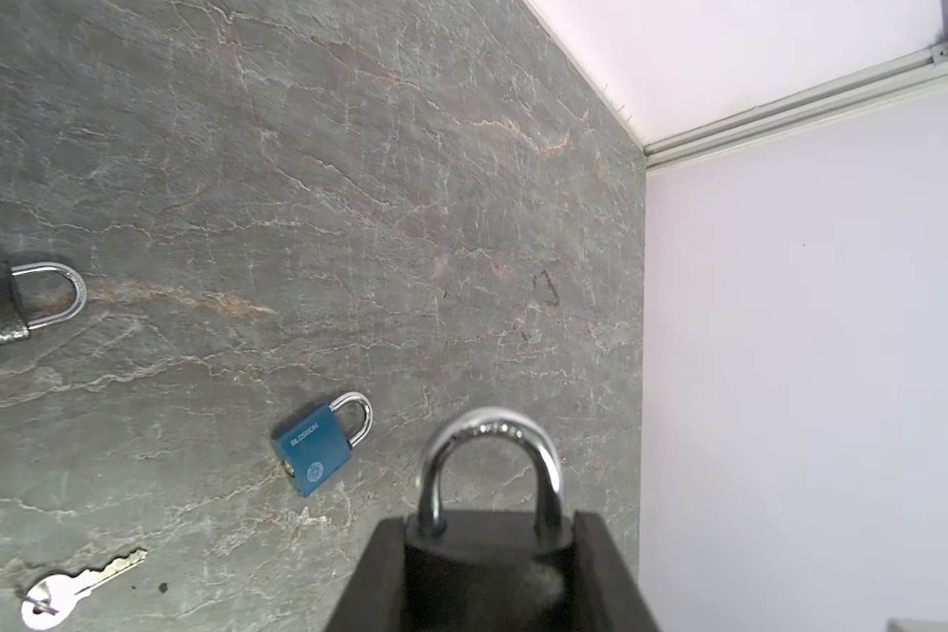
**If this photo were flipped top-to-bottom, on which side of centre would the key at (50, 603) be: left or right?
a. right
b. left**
b

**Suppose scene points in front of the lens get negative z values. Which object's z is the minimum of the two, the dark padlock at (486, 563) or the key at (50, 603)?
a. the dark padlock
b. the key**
b

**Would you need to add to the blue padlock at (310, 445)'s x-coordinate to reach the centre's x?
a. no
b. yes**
b

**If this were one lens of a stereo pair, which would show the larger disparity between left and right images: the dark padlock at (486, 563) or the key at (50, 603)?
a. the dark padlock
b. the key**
a

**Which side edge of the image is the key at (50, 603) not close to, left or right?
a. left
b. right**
b

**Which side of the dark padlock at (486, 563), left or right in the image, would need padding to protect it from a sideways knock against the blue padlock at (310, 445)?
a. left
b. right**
a

